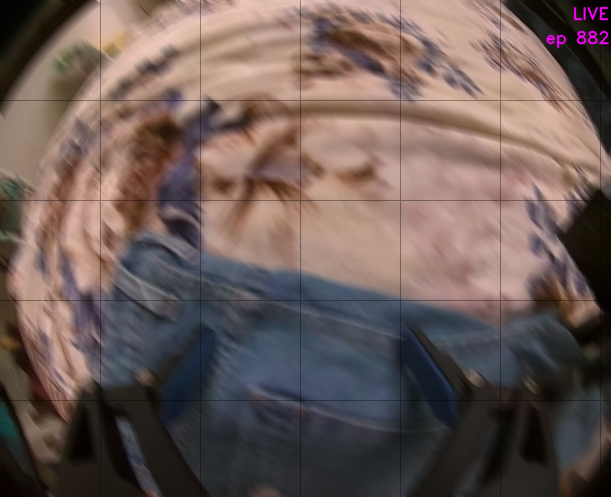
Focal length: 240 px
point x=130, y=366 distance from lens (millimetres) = 101
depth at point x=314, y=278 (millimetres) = 118
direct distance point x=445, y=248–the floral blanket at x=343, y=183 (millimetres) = 77
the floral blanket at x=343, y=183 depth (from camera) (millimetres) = 139
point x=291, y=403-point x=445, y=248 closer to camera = point x=291, y=403
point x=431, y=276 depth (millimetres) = 130
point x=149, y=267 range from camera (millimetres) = 115
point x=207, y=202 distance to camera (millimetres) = 146
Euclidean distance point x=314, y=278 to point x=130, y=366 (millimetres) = 126
